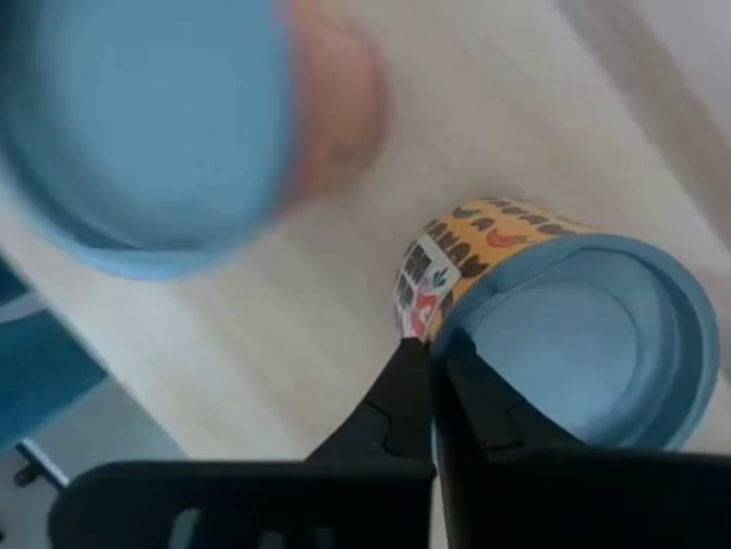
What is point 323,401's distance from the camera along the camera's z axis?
0.189 meters

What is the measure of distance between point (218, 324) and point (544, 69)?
15.3 centimetres

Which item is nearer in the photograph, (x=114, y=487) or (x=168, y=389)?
(x=114, y=487)

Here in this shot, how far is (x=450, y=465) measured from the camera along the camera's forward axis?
0.078 metres

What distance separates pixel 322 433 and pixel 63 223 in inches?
4.97

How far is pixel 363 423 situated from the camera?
67 mm

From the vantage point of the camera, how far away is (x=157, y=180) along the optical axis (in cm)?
10.0

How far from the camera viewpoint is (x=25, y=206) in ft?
0.332

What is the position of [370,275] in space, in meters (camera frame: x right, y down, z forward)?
(0.002, 0.000, 0.169)

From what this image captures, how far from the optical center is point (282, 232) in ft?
0.564

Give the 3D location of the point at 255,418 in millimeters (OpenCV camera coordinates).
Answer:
(-44, 58, 199)

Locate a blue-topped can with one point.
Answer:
[580, 336]

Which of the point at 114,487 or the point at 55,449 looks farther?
the point at 55,449

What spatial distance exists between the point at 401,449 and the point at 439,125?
0.433 feet

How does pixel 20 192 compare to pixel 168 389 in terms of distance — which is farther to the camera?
pixel 168 389

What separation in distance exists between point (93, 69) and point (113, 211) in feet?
0.091

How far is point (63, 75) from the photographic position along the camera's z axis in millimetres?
98

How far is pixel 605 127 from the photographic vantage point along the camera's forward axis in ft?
0.580
